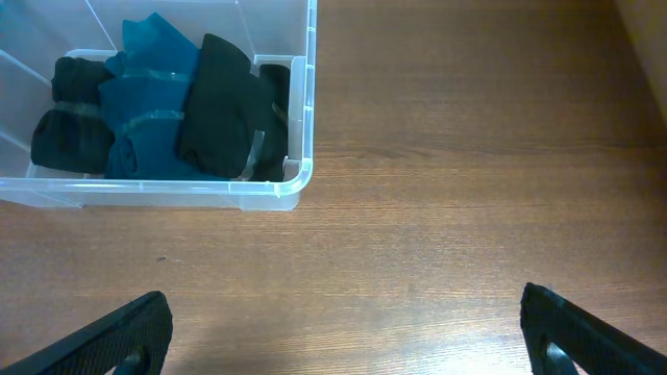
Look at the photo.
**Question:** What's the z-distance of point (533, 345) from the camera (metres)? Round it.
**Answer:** Point (533, 345) sits about 0.08 m away.

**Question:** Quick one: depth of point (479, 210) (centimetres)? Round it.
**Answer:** Looks like 45 cm.

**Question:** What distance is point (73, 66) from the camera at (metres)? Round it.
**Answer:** 0.44 m, roughly.

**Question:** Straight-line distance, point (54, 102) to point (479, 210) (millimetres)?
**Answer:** About 595 mm.

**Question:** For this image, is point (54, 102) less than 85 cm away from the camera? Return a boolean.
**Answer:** true

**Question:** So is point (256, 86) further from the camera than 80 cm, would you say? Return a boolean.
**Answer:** false

